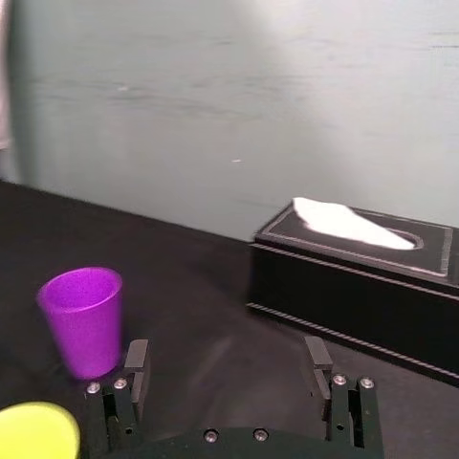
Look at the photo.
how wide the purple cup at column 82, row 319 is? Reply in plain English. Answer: The purple cup at column 82, row 319 has a width of 60 millimetres.
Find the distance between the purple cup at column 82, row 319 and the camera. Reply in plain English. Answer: The distance between the lens and the purple cup at column 82, row 319 is 293 millimetres.
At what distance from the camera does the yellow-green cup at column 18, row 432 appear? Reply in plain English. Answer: The range from the camera to the yellow-green cup at column 18, row 432 is 206 millimetres.
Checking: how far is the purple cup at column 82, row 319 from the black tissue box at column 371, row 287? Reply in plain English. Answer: The distance of the purple cup at column 82, row 319 from the black tissue box is about 244 millimetres.
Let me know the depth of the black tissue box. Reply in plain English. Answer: Relative to the camera, the black tissue box sits at a depth of 327 millimetres.
